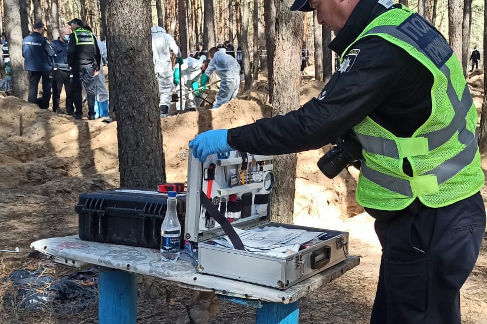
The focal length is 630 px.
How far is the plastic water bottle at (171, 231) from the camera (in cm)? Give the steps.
Endpoints: (172, 190), (170, 263)
Actual size: about 30.6 cm
Apparent size = sqrt((172 - 170)^2 + (263 - 190)^2) = 73 px
Depth = focal length * actual size / apparent size = 630 * 30.6 / 73 = 264.1 cm
